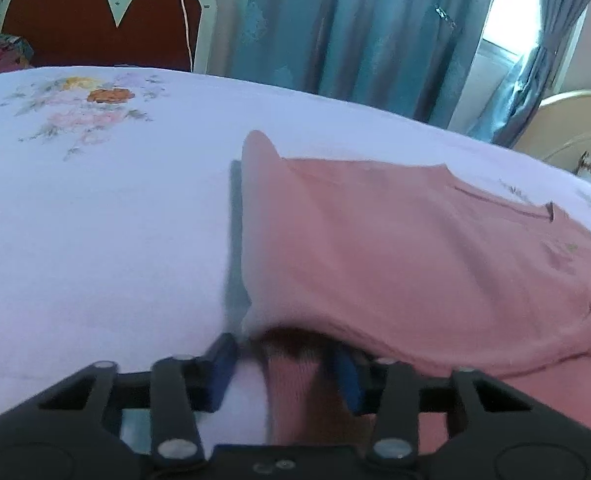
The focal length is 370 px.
Q: Where in the image can you see a white floral sheet?
A: (x=50, y=220)
Q: Give a pixel on the pink shirt, and its distance along the optical axis in centimetres.
A: (x=418, y=259), 21.0 centimetres
Q: Quick check: how far is the red scalloped headboard near (x=89, y=19) from the surface at (x=287, y=305)? Tell me briefly.
A: Looks like 150.6 centimetres.
